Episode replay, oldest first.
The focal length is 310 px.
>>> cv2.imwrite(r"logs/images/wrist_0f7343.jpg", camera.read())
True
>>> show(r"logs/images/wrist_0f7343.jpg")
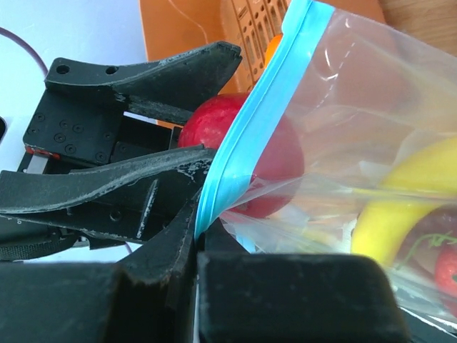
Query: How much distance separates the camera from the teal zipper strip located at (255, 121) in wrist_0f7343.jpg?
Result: About 0.120 m
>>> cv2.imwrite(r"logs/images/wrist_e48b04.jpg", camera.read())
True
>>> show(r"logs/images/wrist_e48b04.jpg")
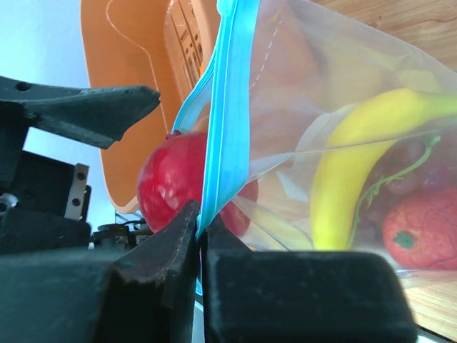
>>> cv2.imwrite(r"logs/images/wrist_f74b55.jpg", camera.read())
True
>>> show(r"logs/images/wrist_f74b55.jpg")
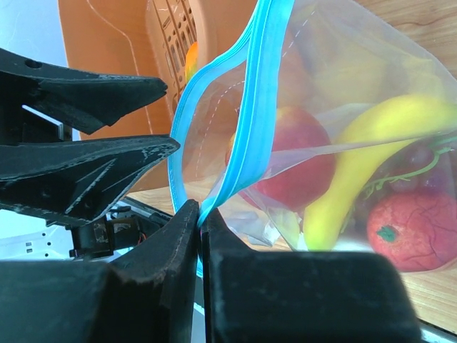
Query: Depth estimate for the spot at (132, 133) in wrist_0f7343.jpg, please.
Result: About 0.206 m
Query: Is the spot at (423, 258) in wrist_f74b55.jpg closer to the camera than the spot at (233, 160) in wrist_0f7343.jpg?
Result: No
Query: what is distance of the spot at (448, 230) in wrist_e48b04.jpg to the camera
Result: About 0.226 m
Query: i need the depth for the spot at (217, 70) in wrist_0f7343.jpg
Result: About 0.157 m
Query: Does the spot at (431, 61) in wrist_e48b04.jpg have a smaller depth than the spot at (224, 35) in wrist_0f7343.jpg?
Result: Yes
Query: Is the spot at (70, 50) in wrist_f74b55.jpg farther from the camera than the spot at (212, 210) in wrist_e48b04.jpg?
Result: Yes
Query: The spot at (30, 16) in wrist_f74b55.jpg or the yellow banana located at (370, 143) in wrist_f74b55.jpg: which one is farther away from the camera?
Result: The spot at (30, 16) in wrist_f74b55.jpg
